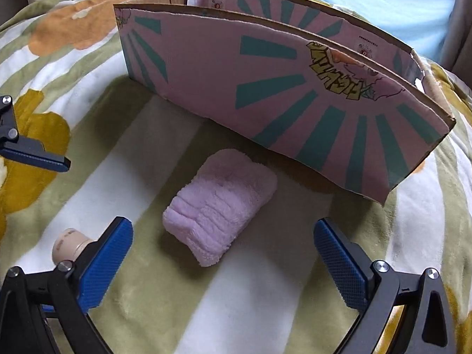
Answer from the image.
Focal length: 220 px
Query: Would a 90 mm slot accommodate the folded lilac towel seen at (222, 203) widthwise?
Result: Yes.
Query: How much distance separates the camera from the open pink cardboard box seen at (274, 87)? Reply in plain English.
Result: Approximately 140 mm.
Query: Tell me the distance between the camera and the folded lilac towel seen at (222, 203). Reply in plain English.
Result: 134 mm from the camera.
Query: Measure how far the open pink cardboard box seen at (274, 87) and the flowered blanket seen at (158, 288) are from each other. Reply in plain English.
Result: Around 159 mm.
